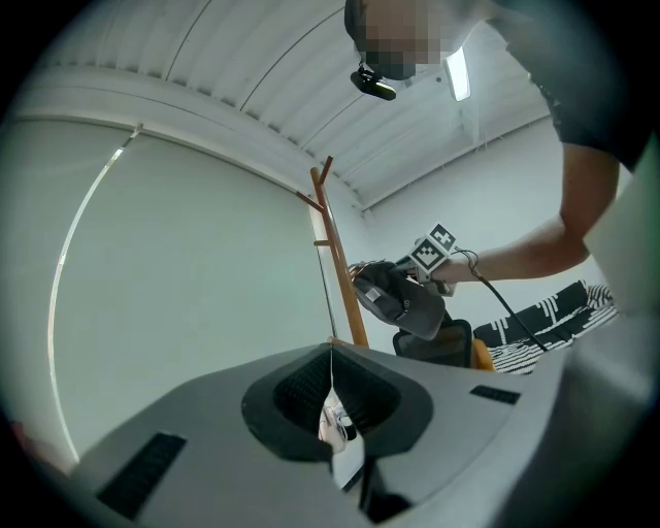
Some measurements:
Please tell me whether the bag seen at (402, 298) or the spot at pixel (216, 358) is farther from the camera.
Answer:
The spot at pixel (216, 358), by depth.
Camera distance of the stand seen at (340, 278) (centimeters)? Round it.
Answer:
Maybe 37 cm.
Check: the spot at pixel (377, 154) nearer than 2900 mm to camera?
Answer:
Yes
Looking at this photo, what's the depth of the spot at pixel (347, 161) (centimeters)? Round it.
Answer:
Close to 186 cm.
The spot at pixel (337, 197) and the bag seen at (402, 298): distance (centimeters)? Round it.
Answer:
Roughly 196 cm in a straight line.
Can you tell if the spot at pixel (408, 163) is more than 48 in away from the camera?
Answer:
Yes
